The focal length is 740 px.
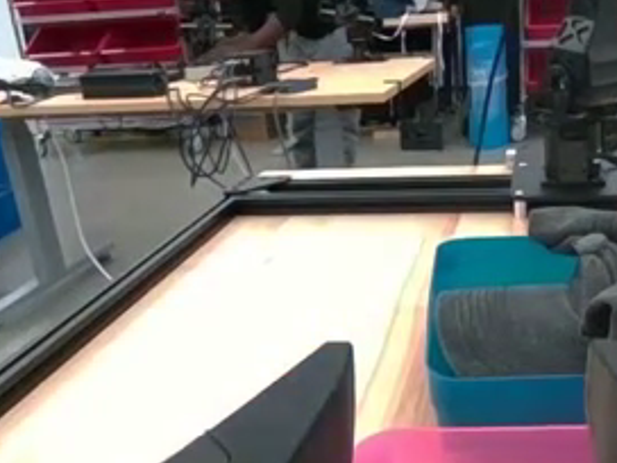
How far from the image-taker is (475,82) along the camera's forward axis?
3.770 metres

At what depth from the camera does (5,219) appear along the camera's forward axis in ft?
12.202

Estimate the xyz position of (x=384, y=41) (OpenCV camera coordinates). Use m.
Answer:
(0.358, -0.869, 3.383)

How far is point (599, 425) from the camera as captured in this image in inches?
3.65

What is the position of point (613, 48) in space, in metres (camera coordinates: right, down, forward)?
(0.285, -0.171, 0.659)

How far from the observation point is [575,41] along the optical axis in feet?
2.180

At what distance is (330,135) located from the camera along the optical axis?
8.615ft

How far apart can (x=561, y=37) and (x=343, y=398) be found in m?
0.667

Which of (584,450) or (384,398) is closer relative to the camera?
(584,450)

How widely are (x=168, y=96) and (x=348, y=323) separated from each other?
6.302ft

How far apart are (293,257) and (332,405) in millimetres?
613

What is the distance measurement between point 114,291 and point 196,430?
213mm

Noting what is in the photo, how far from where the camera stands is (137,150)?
512.8 cm

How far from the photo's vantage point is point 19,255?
3643 millimetres

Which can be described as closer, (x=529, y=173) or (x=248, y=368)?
(x=248, y=368)

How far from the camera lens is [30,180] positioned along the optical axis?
123.19 inches

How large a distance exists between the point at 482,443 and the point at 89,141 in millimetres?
5088

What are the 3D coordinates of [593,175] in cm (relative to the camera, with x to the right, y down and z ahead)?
(29.5, -5.8, 73.2)

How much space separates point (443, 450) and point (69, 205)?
10.916 ft

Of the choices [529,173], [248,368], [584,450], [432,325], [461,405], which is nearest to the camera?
[584,450]

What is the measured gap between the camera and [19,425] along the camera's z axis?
47.9 centimetres

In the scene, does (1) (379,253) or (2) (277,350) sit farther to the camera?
(1) (379,253)

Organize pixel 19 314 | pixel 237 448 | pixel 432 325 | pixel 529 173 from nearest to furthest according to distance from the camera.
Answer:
pixel 237 448, pixel 432 325, pixel 529 173, pixel 19 314
